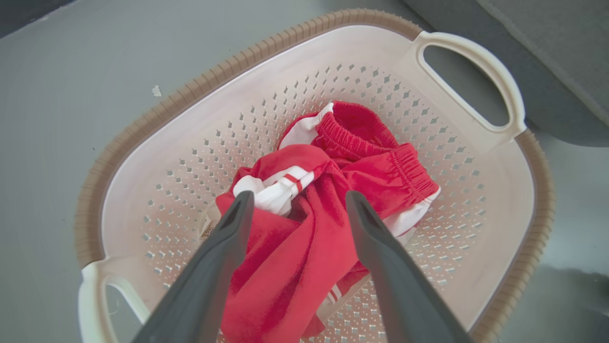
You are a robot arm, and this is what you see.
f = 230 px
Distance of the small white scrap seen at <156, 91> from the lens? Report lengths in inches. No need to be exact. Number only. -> 13
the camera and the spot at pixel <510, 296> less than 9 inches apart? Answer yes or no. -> Yes
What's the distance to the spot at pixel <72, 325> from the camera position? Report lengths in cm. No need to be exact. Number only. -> 22
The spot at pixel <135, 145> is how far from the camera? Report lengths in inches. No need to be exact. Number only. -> 6
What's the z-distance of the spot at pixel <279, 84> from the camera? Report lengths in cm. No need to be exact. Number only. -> 19
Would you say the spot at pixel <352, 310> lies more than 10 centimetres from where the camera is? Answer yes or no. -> Yes
